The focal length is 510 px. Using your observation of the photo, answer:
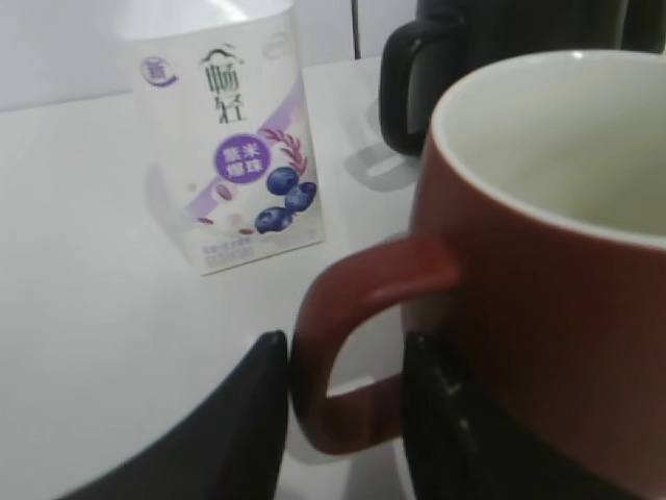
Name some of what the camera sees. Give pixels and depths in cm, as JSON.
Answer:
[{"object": "red cup", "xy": [541, 292], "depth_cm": 9.1}]

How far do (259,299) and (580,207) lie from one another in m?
0.11

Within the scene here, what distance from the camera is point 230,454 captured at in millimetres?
71

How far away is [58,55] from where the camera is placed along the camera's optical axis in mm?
328

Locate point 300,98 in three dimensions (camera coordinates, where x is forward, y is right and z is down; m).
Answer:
(0.173, -0.011, -0.045)

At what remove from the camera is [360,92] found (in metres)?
0.32

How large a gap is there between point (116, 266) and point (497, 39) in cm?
17.3

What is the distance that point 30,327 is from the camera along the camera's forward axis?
188 mm

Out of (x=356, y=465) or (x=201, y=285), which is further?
(x=201, y=285)

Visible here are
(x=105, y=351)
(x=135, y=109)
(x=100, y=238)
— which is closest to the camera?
(x=105, y=351)

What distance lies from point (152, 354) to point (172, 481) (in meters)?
0.12

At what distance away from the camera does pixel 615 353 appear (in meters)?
0.09

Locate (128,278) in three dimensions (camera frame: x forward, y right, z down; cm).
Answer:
(20.4, -8.1, 1.8)

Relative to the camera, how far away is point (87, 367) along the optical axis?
0.17m

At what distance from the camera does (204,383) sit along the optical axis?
0.534 feet

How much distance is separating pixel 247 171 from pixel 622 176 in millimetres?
117

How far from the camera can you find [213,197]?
7.10 inches

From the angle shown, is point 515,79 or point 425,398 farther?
point 515,79
